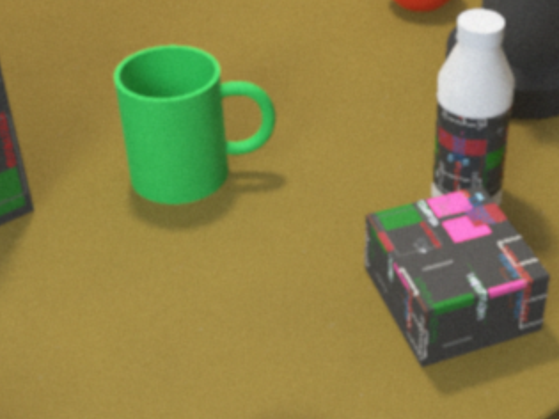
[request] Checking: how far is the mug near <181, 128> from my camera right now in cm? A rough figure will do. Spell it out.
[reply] seventy-three centimetres
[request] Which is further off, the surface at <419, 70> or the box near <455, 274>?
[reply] the surface at <419, 70>
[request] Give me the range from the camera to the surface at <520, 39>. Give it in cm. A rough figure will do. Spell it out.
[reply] eighty-two centimetres
